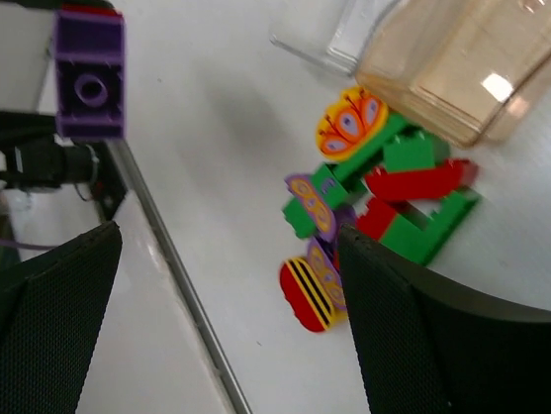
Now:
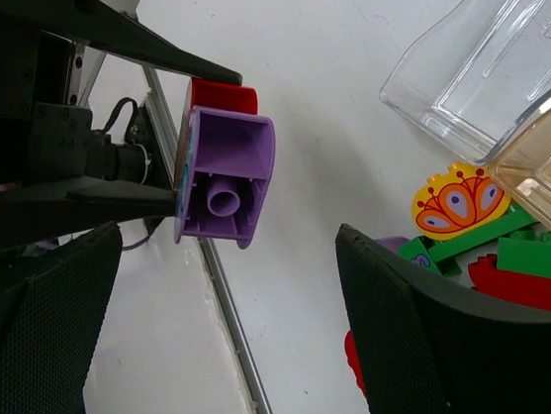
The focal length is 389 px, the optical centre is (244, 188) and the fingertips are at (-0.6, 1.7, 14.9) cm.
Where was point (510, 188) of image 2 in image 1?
[382, 96]
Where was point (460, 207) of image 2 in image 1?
[352, 127]
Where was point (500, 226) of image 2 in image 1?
[383, 134]
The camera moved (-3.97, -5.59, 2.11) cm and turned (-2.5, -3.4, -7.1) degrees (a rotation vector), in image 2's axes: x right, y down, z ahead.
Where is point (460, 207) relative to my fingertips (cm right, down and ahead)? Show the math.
Match in image 1: (352, 127)
Lens distortion: small
Without the rotation = (352, 127) rotated by (2.5, 3.4, 7.1) degrees = (386, 124)
Parallax in y = 124 - 207 = -83 px
Pixels from centre = 124 - 188 = -64 px
Depth = (focal length * move down - pixels from centre * move ahead) / parallax = (389 * (-5.59) - (-64) * 2.11) / (-83) = (-2174.51 - (-135.04)) / (-83) = -2039.47 / (-83) = 24.6 cm
Right of the camera = (x - centre x) * depth / focal length = (460 - 244) * 24.6 / 389 = 13.7 cm
Down from the camera = (y - centre y) * depth / focal length = (207 - 188) * 24.6 / 389 = 1.2 cm
Offset = (right, down, depth) - fingertips = (13.7, 1.2, 24.6) - (-0.6, 1.7, 14.9) = (14.3, -0.5, 9.7) cm
Between the fingers? no
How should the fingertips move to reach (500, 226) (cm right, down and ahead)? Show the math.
Match in image 1: (383, 134)
Lens distortion: small
Without the rotation = (383, 134) rotated by (2.5, 3.4, 7.1) degrees = (417, 135)
Parallax in y = 135 - 226 = -91 px
Pixels from centre = 135 - 188 = -53 px
Depth = (focal length * move down - pixels from centre * move ahead) / parallax = (389 * (-5.59) - (-53) * 2.11) / (-91) = (-2174.51 - (-111.83)) / (-91) = -2062.68 / (-91) = 22.7 cm
Right of the camera = (x - centre x) * depth / focal length = (500 - 244) * 22.7 / 389 = 14.9 cm
Down from the camera = (y - centre y) * depth / focal length = (226 - 188) * 22.7 / 389 = 2.2 cm
Offset = (right, down, depth) - fingertips = (14.9, 2.2, 22.7) - (-0.6, 1.7, 14.9) = (15.5, 0.5, 7.8) cm
Between the fingers? no
